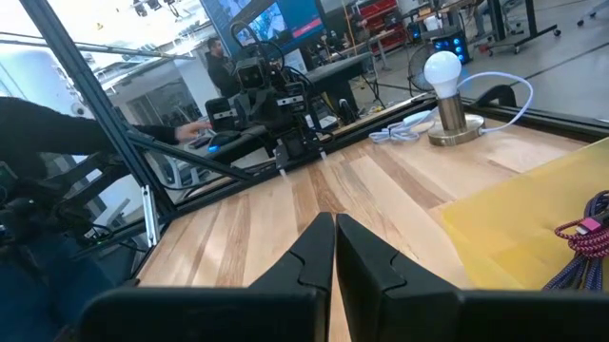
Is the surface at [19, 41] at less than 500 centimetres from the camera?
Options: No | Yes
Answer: Yes
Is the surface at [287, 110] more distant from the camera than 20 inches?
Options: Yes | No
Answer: Yes
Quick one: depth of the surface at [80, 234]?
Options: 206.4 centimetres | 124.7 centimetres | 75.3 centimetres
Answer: 75.3 centimetres
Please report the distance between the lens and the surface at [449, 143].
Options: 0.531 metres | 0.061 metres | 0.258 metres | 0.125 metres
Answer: 0.531 metres
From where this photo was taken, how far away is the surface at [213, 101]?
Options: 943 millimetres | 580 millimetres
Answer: 580 millimetres
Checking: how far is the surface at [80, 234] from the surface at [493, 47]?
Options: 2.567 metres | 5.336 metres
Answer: 5.336 metres
